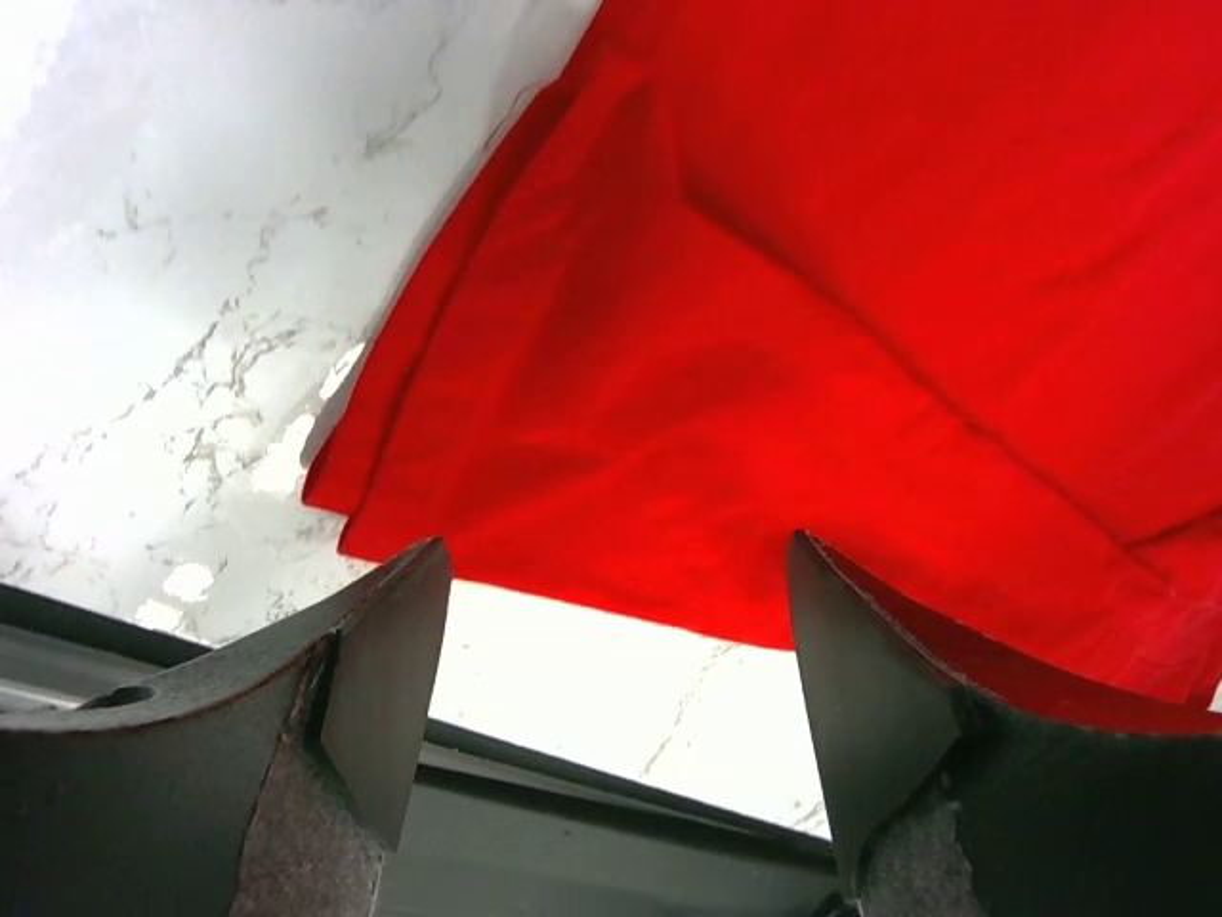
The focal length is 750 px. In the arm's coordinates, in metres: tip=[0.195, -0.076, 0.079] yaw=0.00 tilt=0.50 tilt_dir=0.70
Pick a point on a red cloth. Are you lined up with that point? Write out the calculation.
Red cloth: pixel (860, 276)
Where the gripper would land: (520, 408)
Gap right in the picture ≈ 0.106 m
Gap up in the picture ≈ 0.023 m
Picture right, in the arm's axes = (cos(yaw), sin(yaw)) = (cos(0.00), sin(0.00)) = (1.000, 0.000)
Picture up, in the arm's axes = (-sin(yaw), cos(yaw)) = (0.000, 1.000)
Move = gap right · picture right + gap up · picture up = 0.106 · (1.000, 0.000) + 0.023 · (0.000, 1.000) = (0.106, 0.023) m
Goal = tip + move = (0.195, -0.076) + (0.106, 0.023) = (0.301, -0.053) m
Length of the move = √(0.106² + 0.023²) = 0.108 m
Lined up (within 0.02 m)? 0.108 ≥ 0.02, so no
